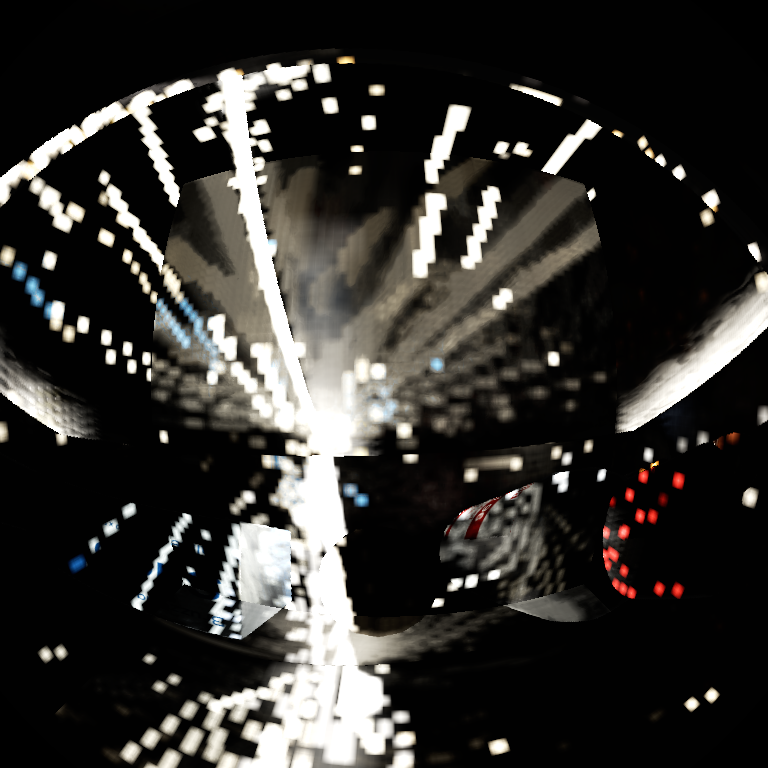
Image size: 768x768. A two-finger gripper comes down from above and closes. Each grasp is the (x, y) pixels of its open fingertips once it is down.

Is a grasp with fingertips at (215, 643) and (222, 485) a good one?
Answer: Yes

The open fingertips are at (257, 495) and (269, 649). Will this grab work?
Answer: No

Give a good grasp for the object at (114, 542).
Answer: [[164, 481], [171, 628]]

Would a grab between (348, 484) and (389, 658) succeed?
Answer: Yes

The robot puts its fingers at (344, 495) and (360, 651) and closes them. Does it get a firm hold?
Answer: Yes

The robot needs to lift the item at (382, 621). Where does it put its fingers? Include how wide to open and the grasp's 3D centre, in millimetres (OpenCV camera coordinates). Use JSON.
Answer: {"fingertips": [[352, 657], [394, 483]], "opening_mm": 89, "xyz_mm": [-5, 86, 115]}

